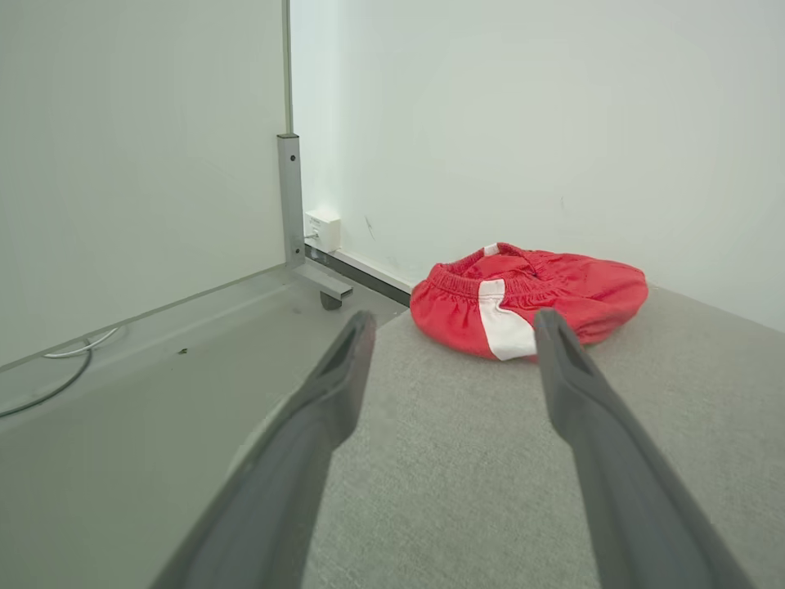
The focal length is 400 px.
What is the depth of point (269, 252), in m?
0.936
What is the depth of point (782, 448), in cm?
28.0
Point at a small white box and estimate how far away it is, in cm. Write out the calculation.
Location: (320, 219)
Opposite edges: (322, 210), (322, 250)
Apparent size = 250 - 210 = 40 px
Physical size ≈ 10.4 cm
Depth = focal length · physical size / apparent size = 400 · 10.4 / 40 = 104.0 cm
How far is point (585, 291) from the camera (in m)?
0.378
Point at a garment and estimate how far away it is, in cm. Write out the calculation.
Location: (483, 293)
Opposite edges: (416, 287), (626, 321)
Apparent size = √((626 - 416)² + (321 - 287)²) = 213 px
Physical size ≈ 19.5 cm
Depth = focal length · physical size / apparent size = 400 · 19.5 / 213 = 36.6 cm
